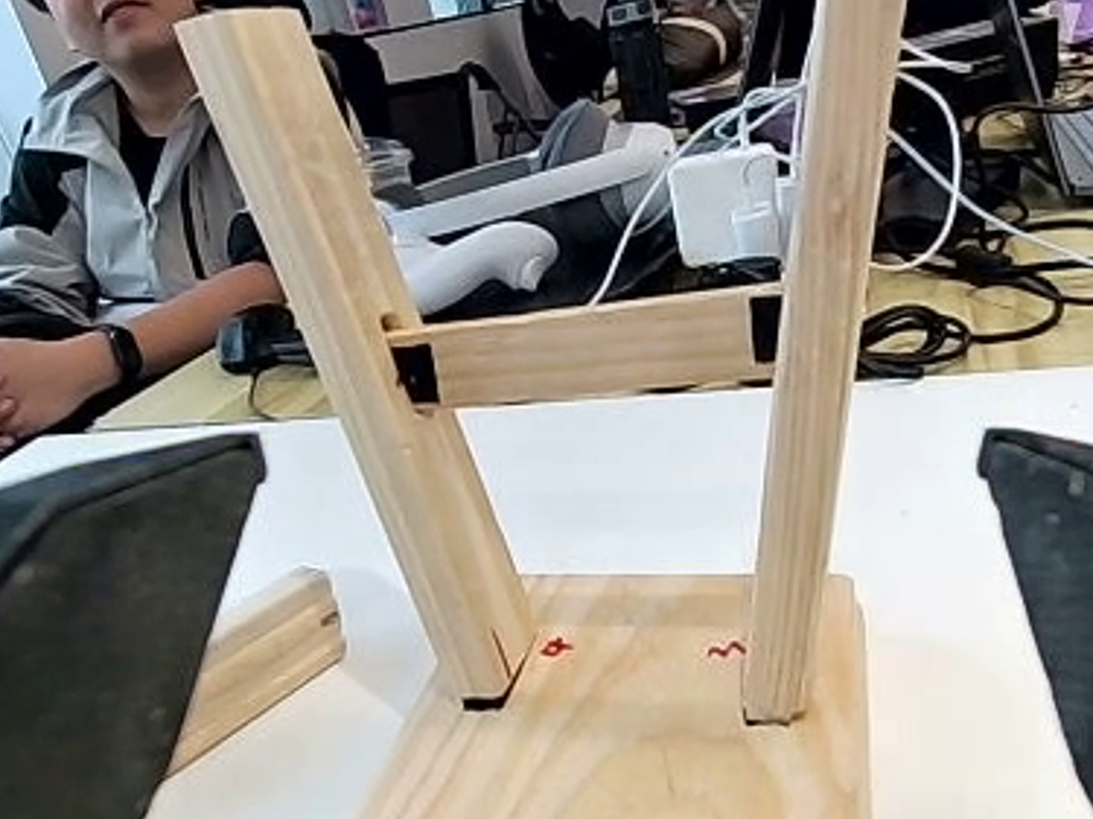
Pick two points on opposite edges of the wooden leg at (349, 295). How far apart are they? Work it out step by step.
Physical size ≈ 20.8 cm
Edge pixels: (234, 11), (509, 686)
Size in pixels = √((509 − 234)² + (686 − 11)²) = 729 px
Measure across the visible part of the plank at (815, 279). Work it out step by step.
Physical size ≈ 1.9 cm
Edge pixels: (786, 275), (864, 286)
Size in pixels = √((864 − 786)² + (286 − 275)²) = 79 px
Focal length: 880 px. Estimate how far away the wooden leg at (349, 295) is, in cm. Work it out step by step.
Depth = focal length × physical size ÷ size in pixels = 880 × 20.8 ÷ 729 = 25.1 cm
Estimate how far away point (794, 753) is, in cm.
23.9
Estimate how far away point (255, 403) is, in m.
0.635
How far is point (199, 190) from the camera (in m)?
1.073
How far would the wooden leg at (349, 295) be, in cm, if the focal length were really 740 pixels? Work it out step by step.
Depth = focal length × physical size ÷ size in pixels = 740 × 20.8 ÷ 729 = 21.1 cm
